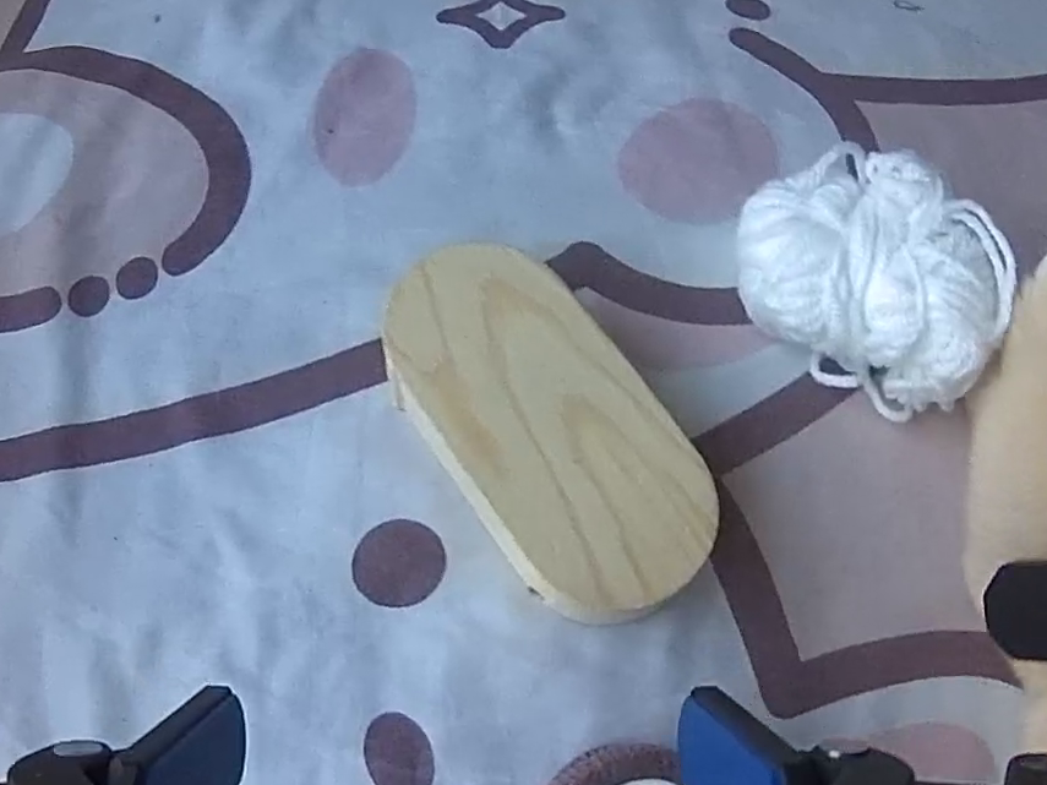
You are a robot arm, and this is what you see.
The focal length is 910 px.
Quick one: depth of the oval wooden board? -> 19.2 cm
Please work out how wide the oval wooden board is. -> 4.5 cm
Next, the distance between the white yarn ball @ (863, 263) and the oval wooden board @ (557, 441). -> 8.2 cm
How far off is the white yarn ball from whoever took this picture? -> 18.9 cm
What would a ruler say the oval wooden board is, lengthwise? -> 9.3 cm
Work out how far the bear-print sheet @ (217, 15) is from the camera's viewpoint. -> 25.6 cm
